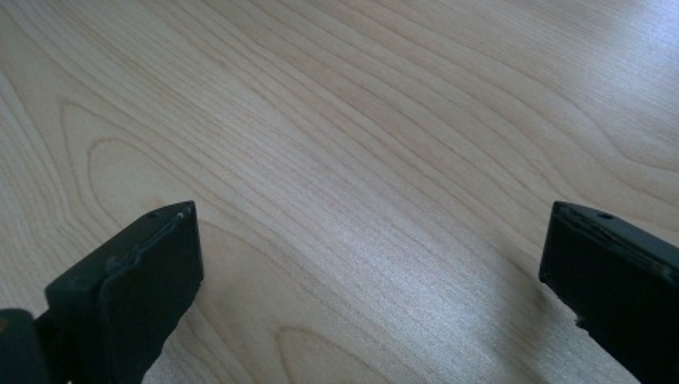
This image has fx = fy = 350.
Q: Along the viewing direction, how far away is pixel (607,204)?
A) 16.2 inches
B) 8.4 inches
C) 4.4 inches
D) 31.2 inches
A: C
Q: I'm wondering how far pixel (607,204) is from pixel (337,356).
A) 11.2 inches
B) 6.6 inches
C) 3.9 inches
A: C
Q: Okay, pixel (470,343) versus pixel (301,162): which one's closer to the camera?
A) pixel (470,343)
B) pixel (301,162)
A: A
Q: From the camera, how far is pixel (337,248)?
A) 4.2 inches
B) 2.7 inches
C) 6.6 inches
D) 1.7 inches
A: A
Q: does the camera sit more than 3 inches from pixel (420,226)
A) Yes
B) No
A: A
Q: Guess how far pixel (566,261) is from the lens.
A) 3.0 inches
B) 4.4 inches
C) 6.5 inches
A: A
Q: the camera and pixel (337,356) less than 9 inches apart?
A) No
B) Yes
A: B
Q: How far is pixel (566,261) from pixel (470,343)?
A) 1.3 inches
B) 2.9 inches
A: A
